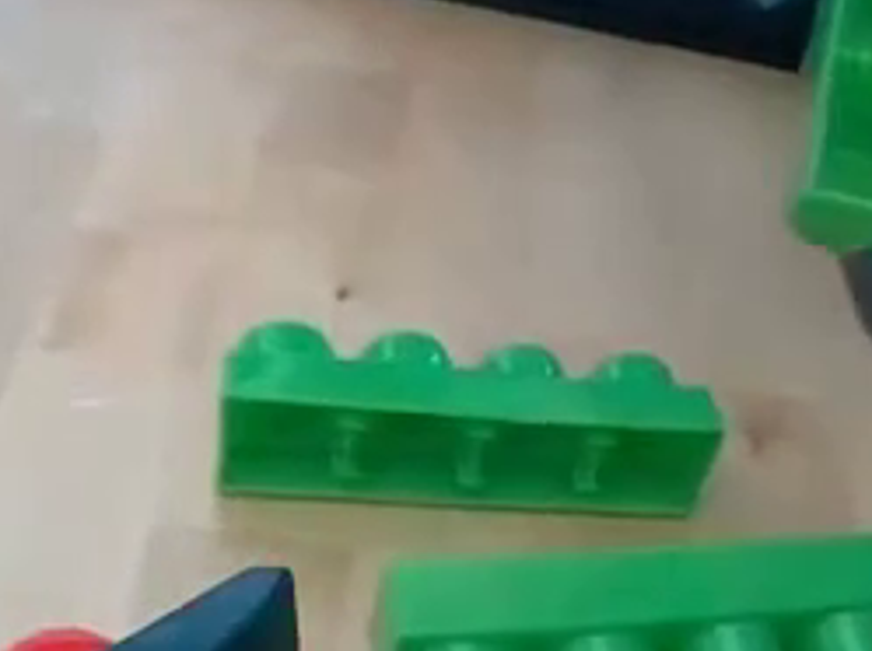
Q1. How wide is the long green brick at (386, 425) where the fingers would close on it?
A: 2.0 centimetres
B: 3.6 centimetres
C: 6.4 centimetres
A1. B

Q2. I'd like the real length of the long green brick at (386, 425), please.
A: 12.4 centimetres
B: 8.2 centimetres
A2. A

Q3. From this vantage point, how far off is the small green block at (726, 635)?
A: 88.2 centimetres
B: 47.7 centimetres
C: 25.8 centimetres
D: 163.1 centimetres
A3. C

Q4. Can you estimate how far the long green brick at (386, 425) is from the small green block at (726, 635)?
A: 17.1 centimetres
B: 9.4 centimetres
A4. B

